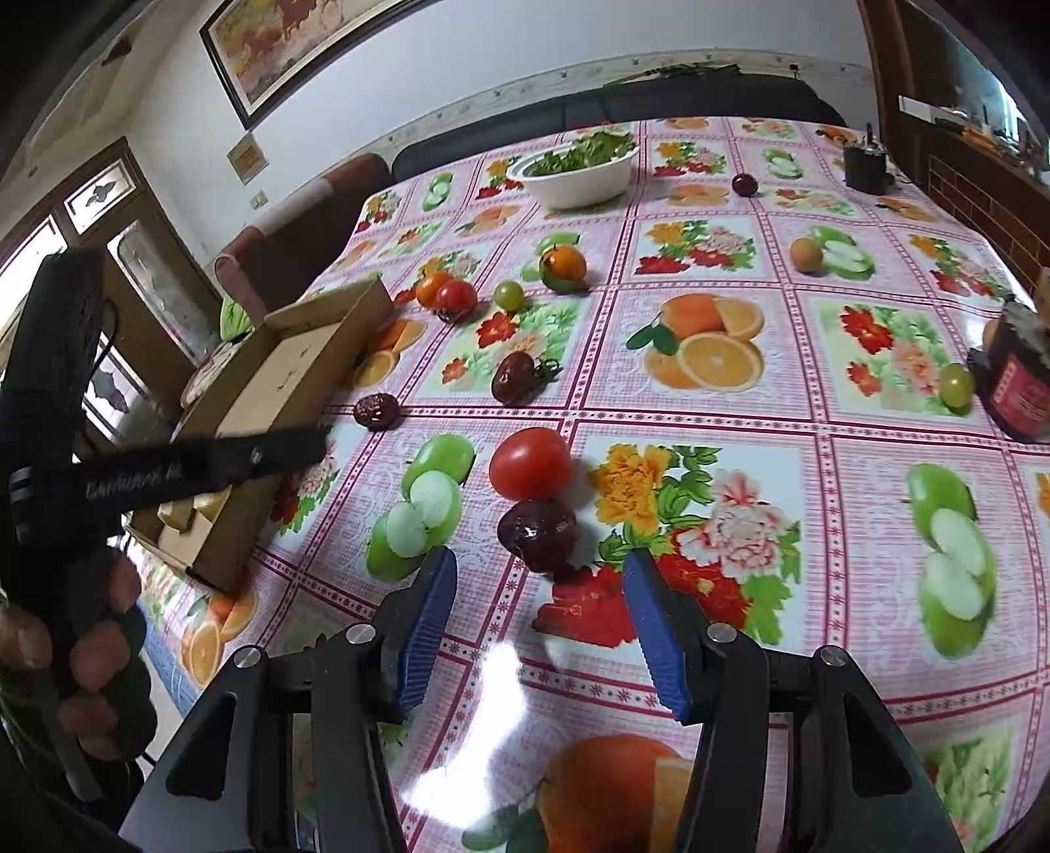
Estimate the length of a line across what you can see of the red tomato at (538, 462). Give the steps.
Physical size: about 3.3 cm
Edges: (489, 466), (571, 461)
Size in the image = sqrt((571 - 489)^2 + (466 - 461)^2) = 82 px
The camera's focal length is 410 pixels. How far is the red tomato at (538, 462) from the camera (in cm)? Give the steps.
Distance = focal length * physical size / size in the image = 410 * 3.3 / 82 = 16.5 cm
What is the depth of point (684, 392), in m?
0.187
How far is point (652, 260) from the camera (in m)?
0.272
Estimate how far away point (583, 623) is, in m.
0.134
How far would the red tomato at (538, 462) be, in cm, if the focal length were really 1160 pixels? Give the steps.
Distance = focal length * physical size / size in the image = 1160 * 3.3 / 82 = 46.7 cm
